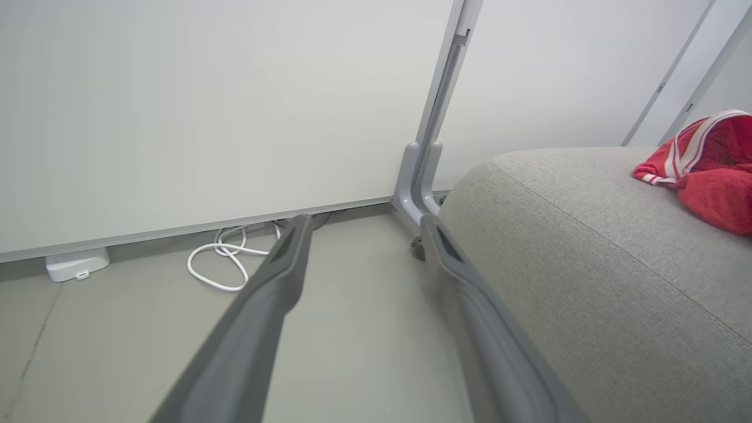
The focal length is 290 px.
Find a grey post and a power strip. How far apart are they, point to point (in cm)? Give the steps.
Grey post: at (420, 177), depth ~ 80.0 cm
Power strip: at (77, 265), depth ~ 51.4 cm
Gap across the image ~ 71.4 cm
Depth gap = 80.0 - 51.4 = 28.6 cm
Distance = sqrt(gap across the image**2 + depth gap**2) = sqrt(71.4**2 + 28.6**2) = 76.9 cm
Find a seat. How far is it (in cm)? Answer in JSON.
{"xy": [587, 259], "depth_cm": 31.5}
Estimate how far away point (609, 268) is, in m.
0.299
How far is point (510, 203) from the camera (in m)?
0.400
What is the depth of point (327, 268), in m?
0.654
